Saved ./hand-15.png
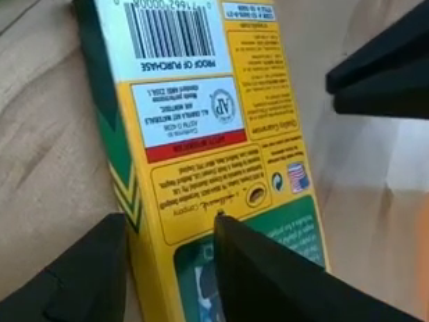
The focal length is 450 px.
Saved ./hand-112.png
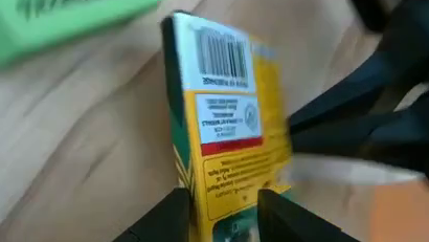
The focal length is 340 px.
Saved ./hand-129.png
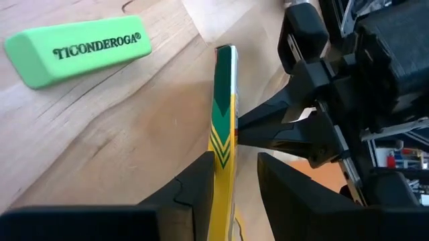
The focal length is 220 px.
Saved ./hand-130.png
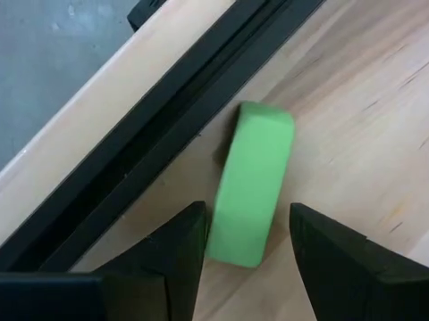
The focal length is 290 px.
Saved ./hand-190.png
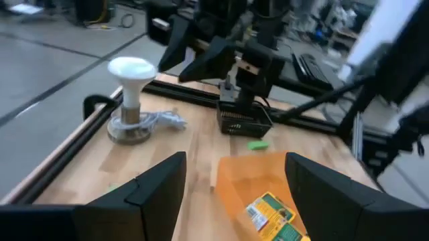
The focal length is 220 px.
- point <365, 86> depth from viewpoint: 26.0 in
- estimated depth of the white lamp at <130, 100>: 18.0 in
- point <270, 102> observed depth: 33.8 in
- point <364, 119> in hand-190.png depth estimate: 30.6 in
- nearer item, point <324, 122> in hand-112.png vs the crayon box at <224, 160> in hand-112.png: The crayon box at <224, 160> in hand-112.png
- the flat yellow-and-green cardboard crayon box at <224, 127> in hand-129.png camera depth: 4.5 in
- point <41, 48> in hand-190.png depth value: 106.6 in
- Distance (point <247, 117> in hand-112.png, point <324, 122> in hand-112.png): 1.9 in
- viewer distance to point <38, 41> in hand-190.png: 111.4 in
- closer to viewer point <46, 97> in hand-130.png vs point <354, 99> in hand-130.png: Point <354, 99> in hand-130.png
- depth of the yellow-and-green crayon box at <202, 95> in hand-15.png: 4.7 in
